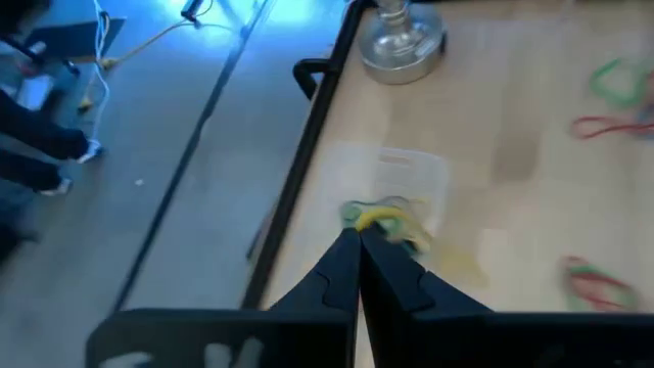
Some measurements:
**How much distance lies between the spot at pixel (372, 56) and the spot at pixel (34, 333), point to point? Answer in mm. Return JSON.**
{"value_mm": 2039}

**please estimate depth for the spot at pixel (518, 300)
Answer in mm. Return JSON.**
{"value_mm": 332}

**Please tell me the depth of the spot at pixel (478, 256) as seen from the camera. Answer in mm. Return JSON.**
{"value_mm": 362}

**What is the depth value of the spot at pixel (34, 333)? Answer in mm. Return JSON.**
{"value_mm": 1574}

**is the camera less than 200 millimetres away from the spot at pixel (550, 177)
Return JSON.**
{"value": false}

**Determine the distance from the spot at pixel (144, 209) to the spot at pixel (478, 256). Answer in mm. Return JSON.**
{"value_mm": 1698}

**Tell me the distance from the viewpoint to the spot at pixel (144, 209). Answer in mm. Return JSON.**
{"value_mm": 1658}

